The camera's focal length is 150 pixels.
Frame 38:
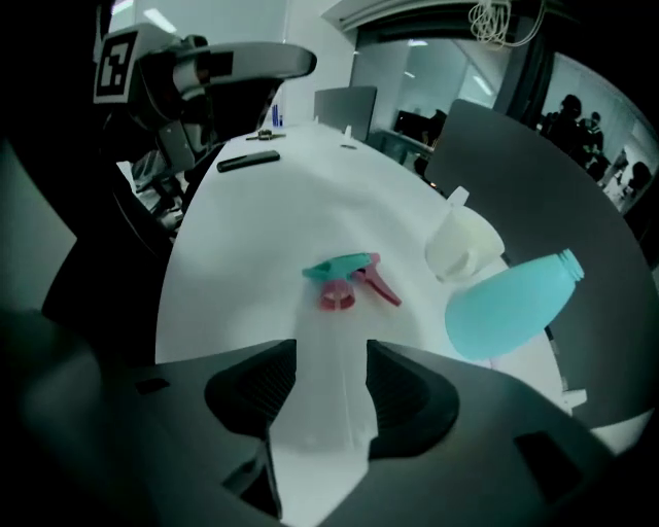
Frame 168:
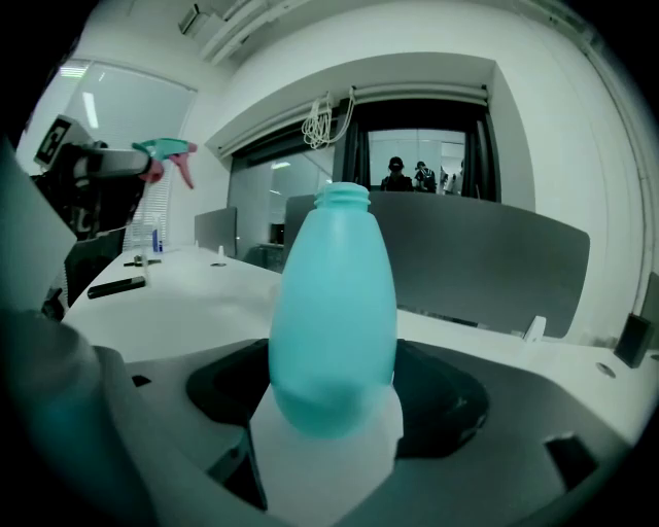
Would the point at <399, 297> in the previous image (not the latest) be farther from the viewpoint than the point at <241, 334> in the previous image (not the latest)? yes
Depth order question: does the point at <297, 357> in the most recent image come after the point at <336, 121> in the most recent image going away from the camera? no
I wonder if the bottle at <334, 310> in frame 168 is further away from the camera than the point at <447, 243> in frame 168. no
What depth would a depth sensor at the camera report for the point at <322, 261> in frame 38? ~18.2 centimetres
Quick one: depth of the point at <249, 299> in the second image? ~31.1 centimetres
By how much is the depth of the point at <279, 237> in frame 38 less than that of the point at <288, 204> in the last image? 24.0 centimetres
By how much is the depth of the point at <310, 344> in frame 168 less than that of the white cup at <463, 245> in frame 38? 7.1 centimetres
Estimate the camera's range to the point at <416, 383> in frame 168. ~5.4 centimetres
